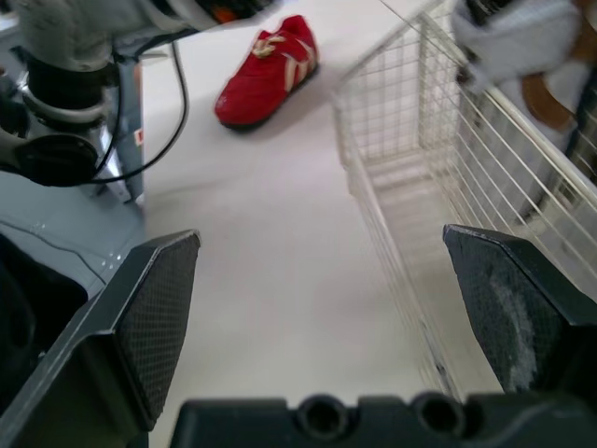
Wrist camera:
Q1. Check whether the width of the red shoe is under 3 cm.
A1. No

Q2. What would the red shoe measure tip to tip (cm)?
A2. 15.5 cm

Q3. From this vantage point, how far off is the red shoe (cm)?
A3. 40.8 cm

